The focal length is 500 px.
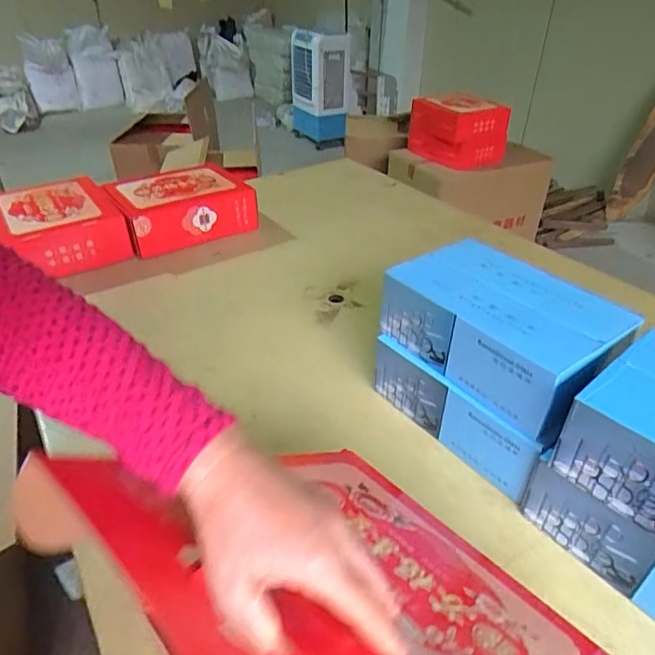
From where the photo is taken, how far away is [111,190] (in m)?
1.281

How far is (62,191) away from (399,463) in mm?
1053

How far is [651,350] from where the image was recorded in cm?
60.2

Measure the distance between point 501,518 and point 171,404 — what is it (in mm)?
524

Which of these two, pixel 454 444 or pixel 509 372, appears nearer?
pixel 509 372

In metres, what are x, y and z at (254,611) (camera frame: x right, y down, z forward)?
(-0.039, 0.152, 0.269)

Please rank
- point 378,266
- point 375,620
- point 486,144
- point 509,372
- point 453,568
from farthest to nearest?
point 486,144 → point 378,266 → point 509,372 → point 453,568 → point 375,620

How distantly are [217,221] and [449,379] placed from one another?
0.801 m

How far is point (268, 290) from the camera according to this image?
3.693ft

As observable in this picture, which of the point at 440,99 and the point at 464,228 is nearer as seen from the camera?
the point at 464,228

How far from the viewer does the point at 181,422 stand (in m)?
0.304

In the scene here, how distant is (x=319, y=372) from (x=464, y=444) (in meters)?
0.306

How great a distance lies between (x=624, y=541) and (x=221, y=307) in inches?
33.06

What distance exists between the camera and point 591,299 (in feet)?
2.241

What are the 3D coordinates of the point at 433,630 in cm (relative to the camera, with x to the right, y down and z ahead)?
(7.3, 21.0, 34.8)

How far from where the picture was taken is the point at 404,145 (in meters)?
2.194

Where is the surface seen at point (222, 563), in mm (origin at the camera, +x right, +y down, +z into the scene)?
(-58, 131, 277)

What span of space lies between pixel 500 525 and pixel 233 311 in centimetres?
68.8

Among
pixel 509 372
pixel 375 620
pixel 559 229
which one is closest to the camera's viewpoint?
pixel 375 620

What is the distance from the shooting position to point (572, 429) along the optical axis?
550 millimetres

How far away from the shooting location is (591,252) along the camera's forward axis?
261.8 centimetres

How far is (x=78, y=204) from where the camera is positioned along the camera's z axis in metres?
1.187

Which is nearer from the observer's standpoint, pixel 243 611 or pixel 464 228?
pixel 243 611
